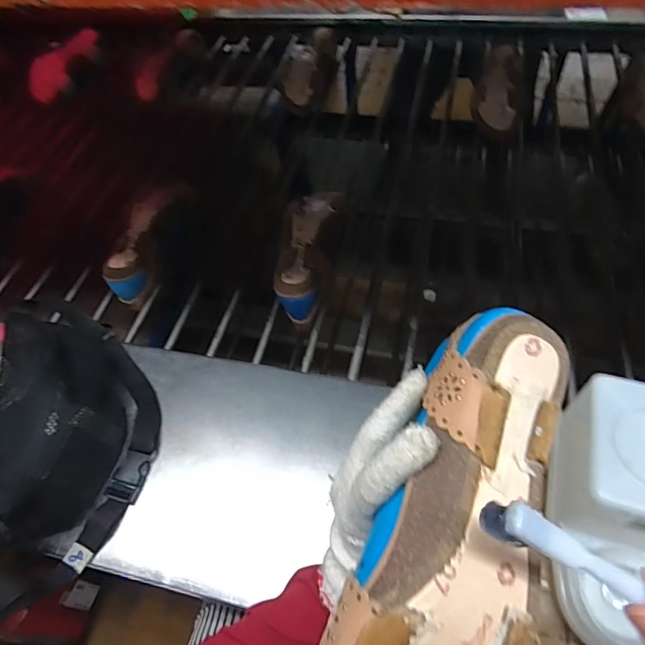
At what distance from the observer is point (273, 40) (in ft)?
3.75

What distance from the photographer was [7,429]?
0.43 meters

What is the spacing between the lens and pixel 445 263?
102.4 cm

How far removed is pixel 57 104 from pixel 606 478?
124.0 cm

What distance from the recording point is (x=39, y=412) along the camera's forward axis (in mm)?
432

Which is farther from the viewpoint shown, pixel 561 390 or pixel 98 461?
pixel 98 461

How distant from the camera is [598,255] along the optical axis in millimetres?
883

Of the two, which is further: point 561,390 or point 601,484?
point 601,484

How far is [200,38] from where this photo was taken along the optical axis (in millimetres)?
1115

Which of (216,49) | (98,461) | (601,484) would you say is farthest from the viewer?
(216,49)

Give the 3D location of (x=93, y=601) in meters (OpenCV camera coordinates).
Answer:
(-0.531, 0.648, 1.070)

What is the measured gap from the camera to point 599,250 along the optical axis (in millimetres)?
884

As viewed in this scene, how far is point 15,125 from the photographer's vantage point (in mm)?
979

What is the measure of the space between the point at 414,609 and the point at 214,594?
0.28 m

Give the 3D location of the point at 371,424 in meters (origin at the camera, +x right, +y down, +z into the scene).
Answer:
(0.031, 0.064, 0.285)

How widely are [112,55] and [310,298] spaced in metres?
0.93

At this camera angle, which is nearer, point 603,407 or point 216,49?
point 603,407

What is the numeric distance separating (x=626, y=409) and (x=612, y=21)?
1066 mm

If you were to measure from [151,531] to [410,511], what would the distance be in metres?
0.33

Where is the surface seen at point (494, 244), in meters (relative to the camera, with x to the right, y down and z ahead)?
(0.375, -0.170, 0.987)

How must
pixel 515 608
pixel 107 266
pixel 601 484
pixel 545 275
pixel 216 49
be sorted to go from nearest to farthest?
1. pixel 515 608
2. pixel 601 484
3. pixel 107 266
4. pixel 545 275
5. pixel 216 49

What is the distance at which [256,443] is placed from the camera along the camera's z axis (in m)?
0.49

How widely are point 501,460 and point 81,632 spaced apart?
1211 millimetres
